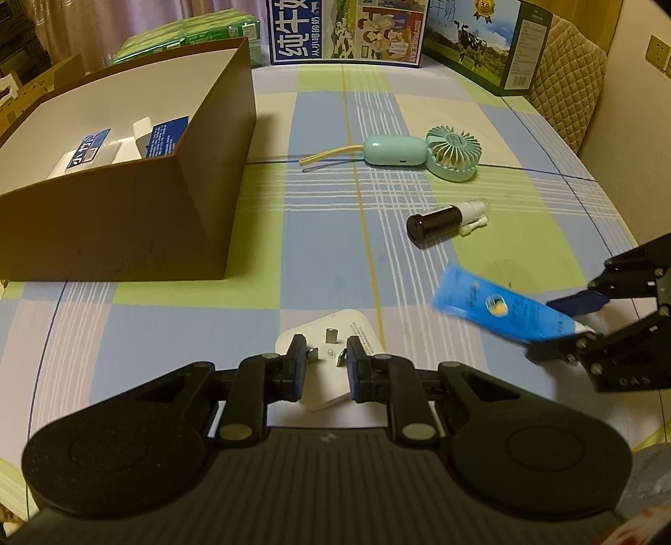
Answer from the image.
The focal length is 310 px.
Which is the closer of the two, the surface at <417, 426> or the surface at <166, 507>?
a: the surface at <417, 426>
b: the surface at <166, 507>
b
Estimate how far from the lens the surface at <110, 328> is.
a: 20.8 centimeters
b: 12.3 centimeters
a
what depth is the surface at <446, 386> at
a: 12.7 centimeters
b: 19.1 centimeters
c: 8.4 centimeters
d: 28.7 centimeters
c
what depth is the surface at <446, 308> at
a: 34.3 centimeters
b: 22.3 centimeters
b
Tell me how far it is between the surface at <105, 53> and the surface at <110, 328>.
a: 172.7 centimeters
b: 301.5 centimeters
a
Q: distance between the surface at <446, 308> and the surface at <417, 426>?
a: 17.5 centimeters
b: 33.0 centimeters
a
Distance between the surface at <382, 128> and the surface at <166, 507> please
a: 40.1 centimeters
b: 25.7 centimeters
a
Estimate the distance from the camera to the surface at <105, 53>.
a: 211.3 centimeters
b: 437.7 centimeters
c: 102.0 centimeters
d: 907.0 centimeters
c
